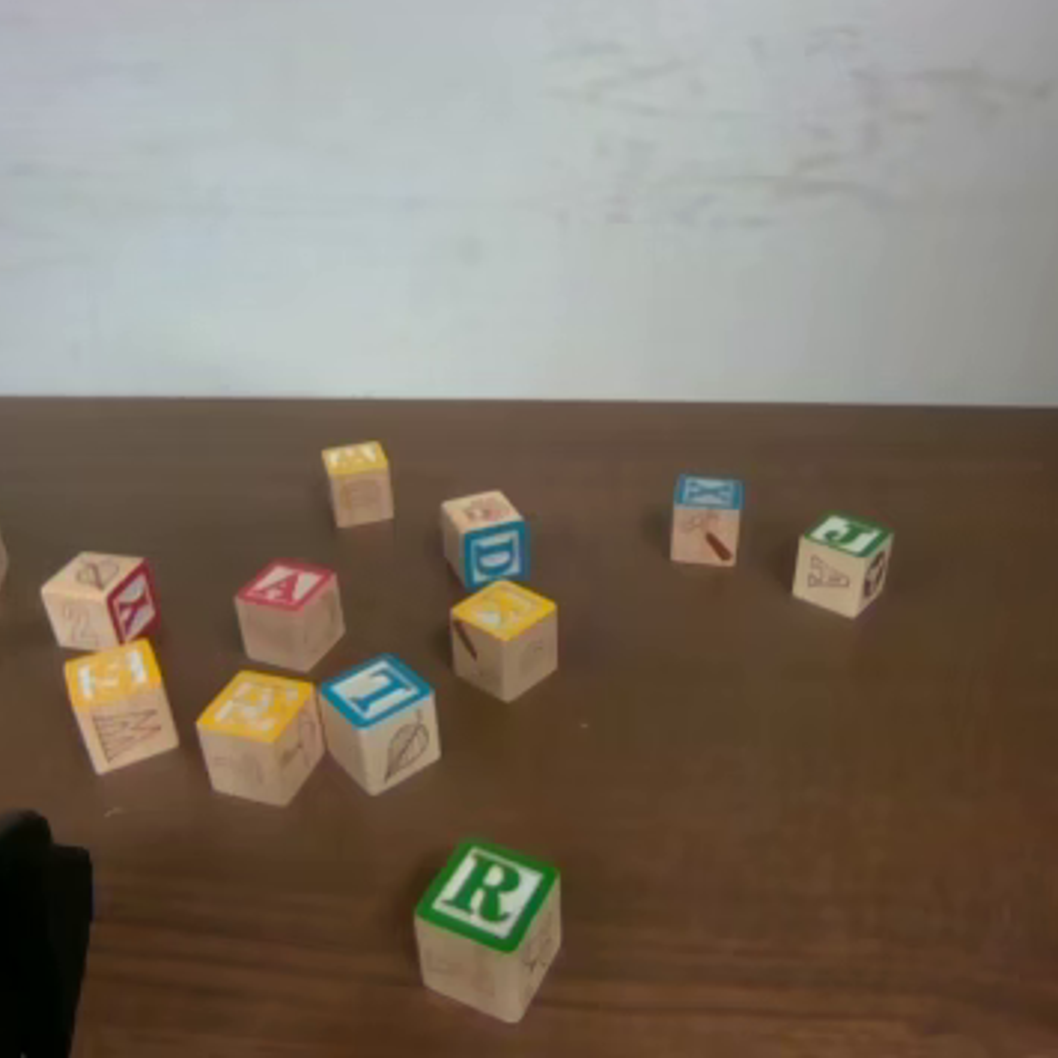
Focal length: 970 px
| the cube located at (493, 898) breadth | 4cm |
